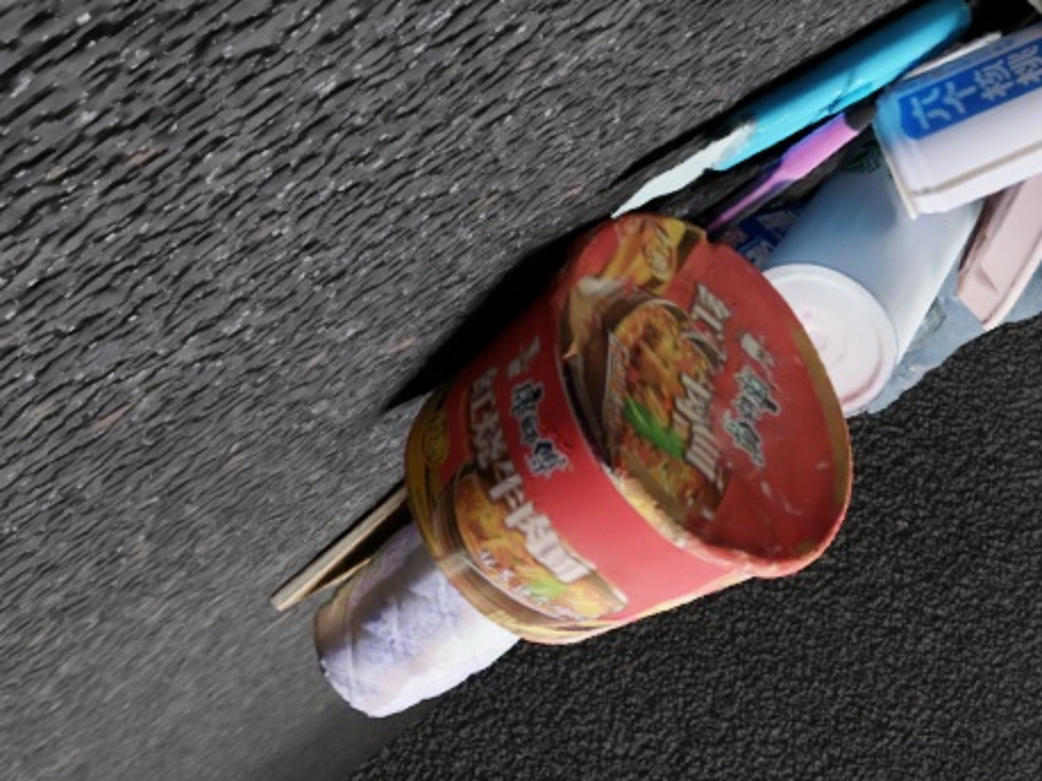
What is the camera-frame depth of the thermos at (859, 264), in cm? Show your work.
Edges: (967, 204), (848, 416)
True span parallel to the image plane ≈ 10.2 cm
Apparent span = √((967 - 848)² + (416 - 204)²) = 243 px
Focal length ≈ 2080 px
Depth = focal length × true span / apparent span = 2080 × 10.2 / 243 = 87.3 cm
